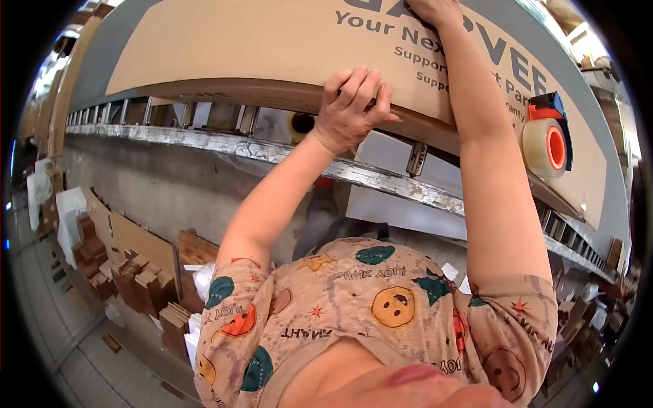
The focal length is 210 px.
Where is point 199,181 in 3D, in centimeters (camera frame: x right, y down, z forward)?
(-95.4, -23.9, 135.8)

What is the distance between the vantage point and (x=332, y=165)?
1.464 feet

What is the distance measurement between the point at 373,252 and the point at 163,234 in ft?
6.35

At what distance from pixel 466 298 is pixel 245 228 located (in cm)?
28.4

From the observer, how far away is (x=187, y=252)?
4.484ft

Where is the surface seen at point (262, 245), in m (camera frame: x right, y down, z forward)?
(-0.093, 0.046, 0.294)

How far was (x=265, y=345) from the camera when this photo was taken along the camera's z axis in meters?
0.16

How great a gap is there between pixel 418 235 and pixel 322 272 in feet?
4.02

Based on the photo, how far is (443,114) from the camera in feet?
0.77

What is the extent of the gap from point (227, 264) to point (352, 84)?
0.928 feet

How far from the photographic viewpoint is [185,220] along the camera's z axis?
56.35 inches

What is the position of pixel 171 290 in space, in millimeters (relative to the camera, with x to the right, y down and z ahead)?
(-1455, 723, 1480)

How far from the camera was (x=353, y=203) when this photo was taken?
1.07m

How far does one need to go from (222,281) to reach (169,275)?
1789 millimetres

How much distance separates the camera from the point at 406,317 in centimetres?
16.5

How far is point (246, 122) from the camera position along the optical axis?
0.43 m

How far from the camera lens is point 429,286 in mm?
184

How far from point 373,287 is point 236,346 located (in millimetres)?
154
